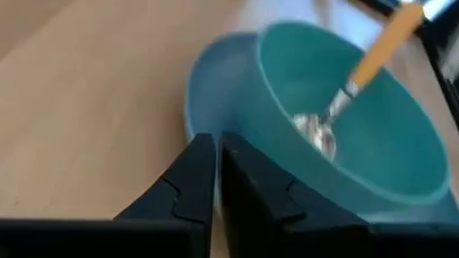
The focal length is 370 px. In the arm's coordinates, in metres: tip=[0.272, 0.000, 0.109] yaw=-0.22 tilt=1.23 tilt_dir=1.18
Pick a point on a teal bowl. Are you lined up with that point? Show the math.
Teal bowl: at (386, 175)
Where the gripper would land if it went straight down: below the image
Error right in the image: about 0.193 m
Error up in the image: about 0.091 m
Image right, in the arm's axes = (cos(yaw), sin(yaw)) = (cos(-0.22), sin(-0.22)) = (0.976, -0.218)
Image up, in the arm's axes = (-sin(yaw), cos(yaw)) = (0.218, 0.976)
Move = error right * image right + error up * image up = 0.193 * (0.976, -0.218) + 0.091 * (0.218, 0.976) = (0.208, 0.047) m
Goal = tip + move = (0.272, 0.000) + (0.208, 0.047) = (0.480, 0.047) m
Distance to move = sqrt(0.208^2 + 0.047^2) = 0.213 m
Lined up (within 0.02 m)? 0.213 >= 0.02, so no
